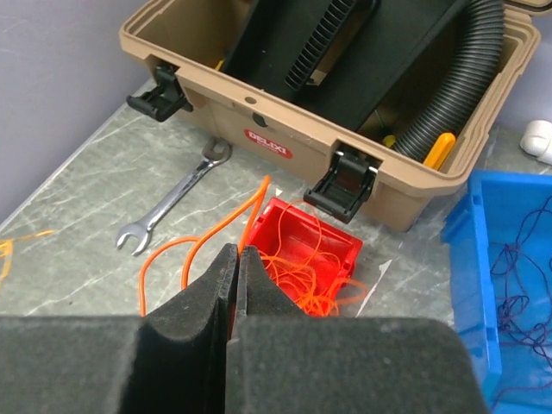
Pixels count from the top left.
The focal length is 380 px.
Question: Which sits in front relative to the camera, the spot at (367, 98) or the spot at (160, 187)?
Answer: the spot at (367, 98)

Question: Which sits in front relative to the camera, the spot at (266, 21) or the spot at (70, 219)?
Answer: the spot at (266, 21)

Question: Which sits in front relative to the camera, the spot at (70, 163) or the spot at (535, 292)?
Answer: the spot at (535, 292)

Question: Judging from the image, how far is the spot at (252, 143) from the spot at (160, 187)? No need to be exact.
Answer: 16 centimeters

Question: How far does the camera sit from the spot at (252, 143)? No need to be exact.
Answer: 53 centimeters

